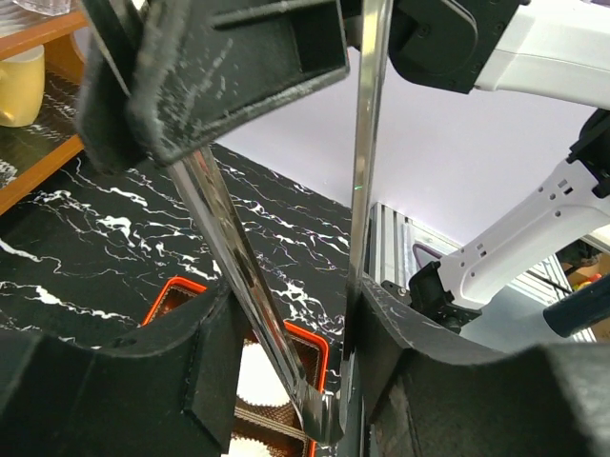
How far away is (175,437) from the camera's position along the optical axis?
2.73 inches

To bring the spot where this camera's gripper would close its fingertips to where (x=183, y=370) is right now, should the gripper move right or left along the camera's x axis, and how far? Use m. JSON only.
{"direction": "left", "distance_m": 0.021}

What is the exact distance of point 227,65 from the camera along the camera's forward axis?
0.267 feet

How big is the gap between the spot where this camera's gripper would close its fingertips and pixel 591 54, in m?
0.243

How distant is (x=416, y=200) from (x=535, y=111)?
262mm

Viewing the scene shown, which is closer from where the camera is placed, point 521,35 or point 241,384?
point 521,35

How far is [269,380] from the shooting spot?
407mm

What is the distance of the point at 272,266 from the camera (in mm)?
554

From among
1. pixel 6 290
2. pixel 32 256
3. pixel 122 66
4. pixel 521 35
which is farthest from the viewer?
pixel 32 256

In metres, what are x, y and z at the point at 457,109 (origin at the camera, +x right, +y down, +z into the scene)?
(0.265, -0.214, 0.647)

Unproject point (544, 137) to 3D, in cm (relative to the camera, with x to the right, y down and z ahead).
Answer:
(42.7, -16.9, 65.8)

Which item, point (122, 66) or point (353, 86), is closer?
point (122, 66)

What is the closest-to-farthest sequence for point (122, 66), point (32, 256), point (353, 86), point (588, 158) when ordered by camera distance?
1. point (122, 66)
2. point (588, 158)
3. point (32, 256)
4. point (353, 86)

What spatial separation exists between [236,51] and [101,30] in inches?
1.05

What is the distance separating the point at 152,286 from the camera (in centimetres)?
44.8

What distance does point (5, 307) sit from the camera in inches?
14.33

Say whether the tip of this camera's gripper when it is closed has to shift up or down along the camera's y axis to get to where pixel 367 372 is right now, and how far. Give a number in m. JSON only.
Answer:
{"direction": "down", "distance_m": 0.020}

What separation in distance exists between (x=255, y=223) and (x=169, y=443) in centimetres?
53.1

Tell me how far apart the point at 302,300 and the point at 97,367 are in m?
0.503

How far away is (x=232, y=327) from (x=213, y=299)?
0.038 feet

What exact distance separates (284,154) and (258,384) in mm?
460

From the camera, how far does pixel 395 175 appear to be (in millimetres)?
752

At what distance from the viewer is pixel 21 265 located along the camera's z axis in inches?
15.55

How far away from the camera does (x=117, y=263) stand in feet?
1.463

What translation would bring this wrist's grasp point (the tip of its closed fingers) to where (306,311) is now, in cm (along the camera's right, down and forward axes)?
(0.2, 9.4, 37.9)

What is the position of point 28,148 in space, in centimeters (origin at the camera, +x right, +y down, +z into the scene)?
(-37.0, -11.2, 48.9)

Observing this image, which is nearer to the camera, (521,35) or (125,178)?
(521,35)
